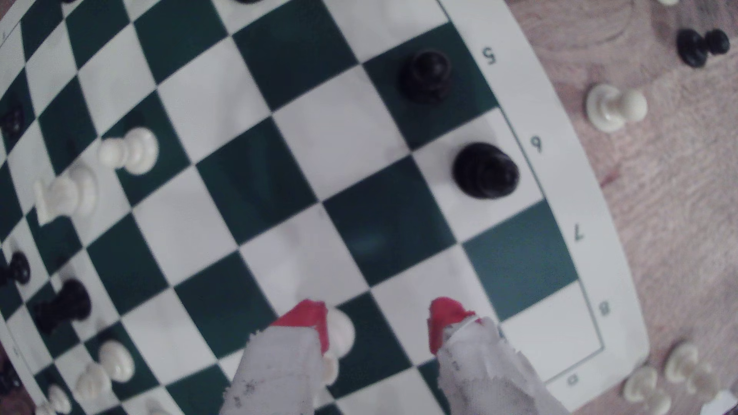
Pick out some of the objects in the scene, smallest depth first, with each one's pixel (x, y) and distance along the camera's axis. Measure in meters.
- black chess piece: [481, 170]; 0.133 m
- black chess piece: [425, 77]; 0.134 m
- black chess piece: [693, 49]; 0.144 m
- white chess piece: [608, 108]; 0.149 m
- white chess piece: [75, 192]; 0.152 m
- white chess piece: [137, 152]; 0.154 m
- white chess piece: [341, 330]; 0.160 m
- black chess piece: [73, 302]; 0.162 m
- green and white chessboard: [181, 175]; 0.164 m
- black chess piece: [18, 270]; 0.165 m
- white chess piece: [683, 364]; 0.166 m
- white chess piece: [116, 364]; 0.169 m

